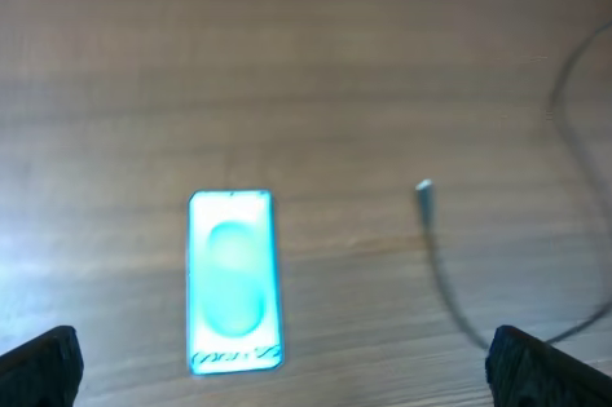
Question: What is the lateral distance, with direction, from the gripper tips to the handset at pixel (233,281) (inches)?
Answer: Left by 1.7in.

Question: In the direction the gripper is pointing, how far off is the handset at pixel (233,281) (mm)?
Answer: About 207mm.

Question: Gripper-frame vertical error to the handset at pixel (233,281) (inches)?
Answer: Down by 5.4in.

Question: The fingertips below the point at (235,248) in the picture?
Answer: Yes.

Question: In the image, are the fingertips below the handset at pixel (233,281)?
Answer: Yes.

